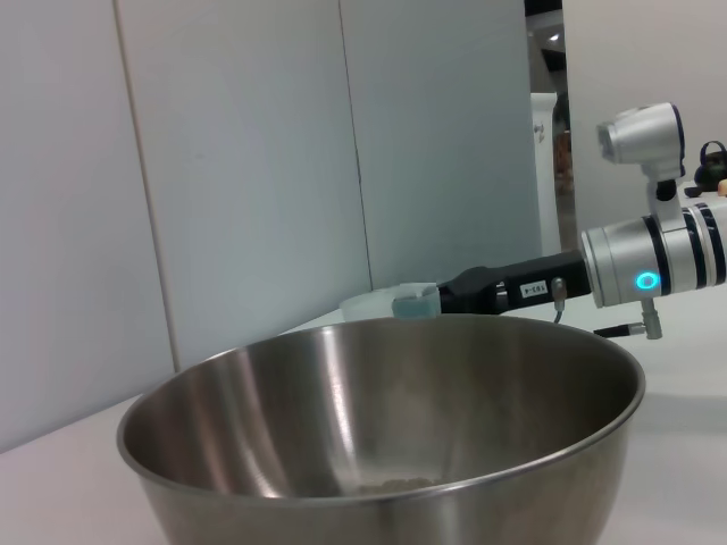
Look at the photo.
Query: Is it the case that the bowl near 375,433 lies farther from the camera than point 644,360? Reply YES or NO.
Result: NO.
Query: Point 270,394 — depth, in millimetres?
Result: The z-distance from the camera to point 270,394 is 381 millimetres.
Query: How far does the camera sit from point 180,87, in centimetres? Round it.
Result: The camera is separated from point 180,87 by 69 centimetres.
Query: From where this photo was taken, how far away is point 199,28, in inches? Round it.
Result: Point 199,28 sits 28 inches from the camera.
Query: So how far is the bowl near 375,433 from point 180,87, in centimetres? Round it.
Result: In the real scene, the bowl near 375,433 and point 180,87 are separated by 45 centimetres, point to point.
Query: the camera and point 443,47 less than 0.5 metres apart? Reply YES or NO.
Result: NO.
